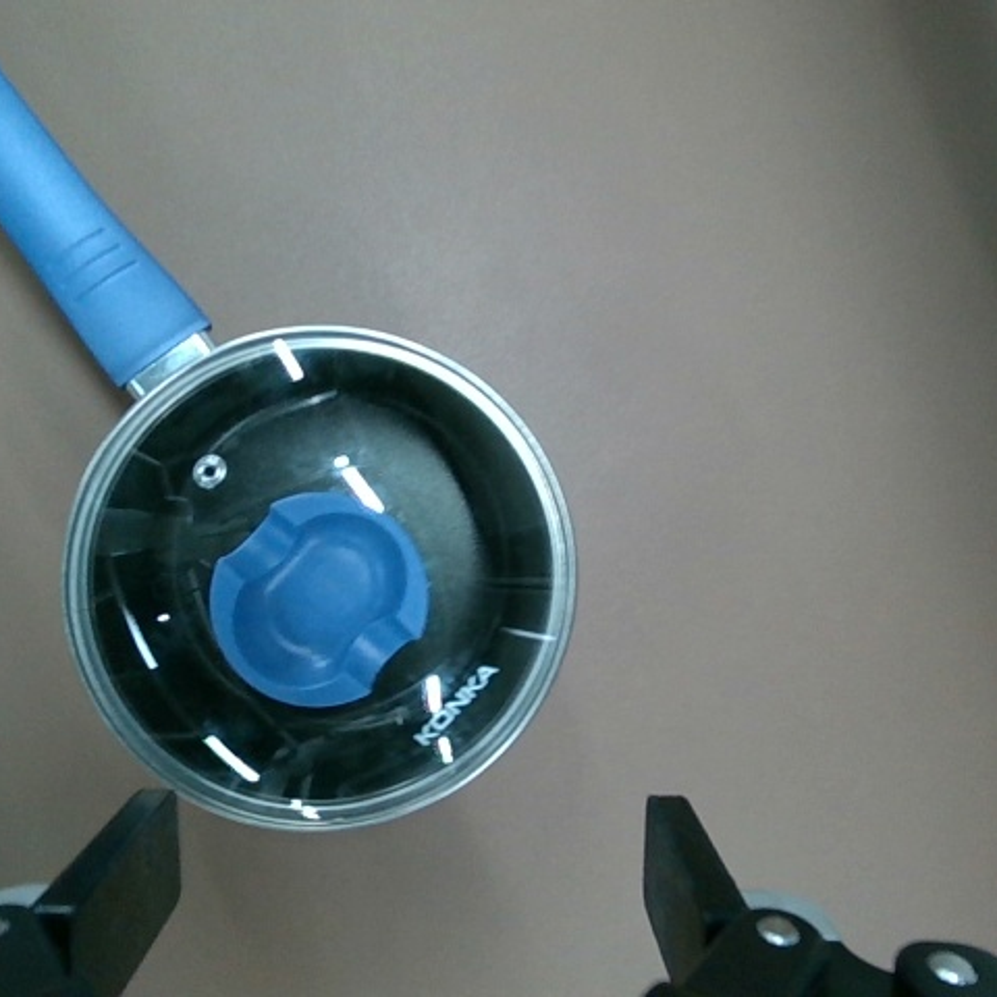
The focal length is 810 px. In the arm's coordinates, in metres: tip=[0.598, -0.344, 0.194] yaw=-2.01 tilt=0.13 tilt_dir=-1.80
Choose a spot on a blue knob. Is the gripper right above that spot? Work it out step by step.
Blue knob: pixel (316, 607)
Where the gripper would land: (385, 621)
Error right in the image ≈ -0.022 m
Error up in the image ≈ 0.031 m
Image right, in the arm's axes = (cos(yaw), sin(yaw)) = (cos(-2.01), sin(-2.01)) = (-0.425, -0.905)
Image up, in the arm's axes = (-sin(yaw), cos(yaw)) = (0.905, -0.425)
Move = error right * image right + error up * image up = -0.022 * (-0.425, -0.905) + 0.031 * (0.905, -0.425) = (0.037, 0.007) m
New position = tip + move = (0.598, -0.344) + (0.037, 0.007) = (0.635, -0.337) m
Length of the move = sqrt(0.037^2 + 0.007^2) = 0.038 m
Lined up (within 0.02 m)? 0.038 >= 0.02, so no
